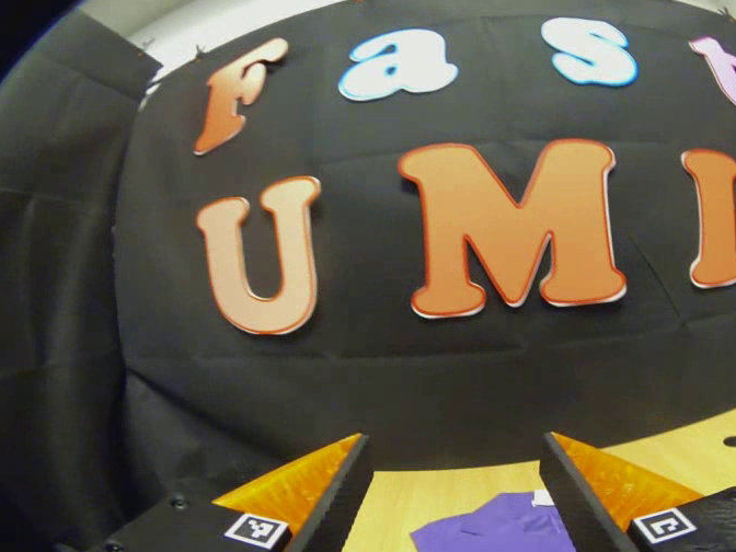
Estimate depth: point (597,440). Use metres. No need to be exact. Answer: 0.55
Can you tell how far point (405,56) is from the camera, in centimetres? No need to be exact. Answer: 63
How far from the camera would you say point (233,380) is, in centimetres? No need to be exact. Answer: 76
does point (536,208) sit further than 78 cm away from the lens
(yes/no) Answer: No
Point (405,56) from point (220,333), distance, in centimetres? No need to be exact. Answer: 80
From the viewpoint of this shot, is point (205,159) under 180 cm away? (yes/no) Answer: Yes
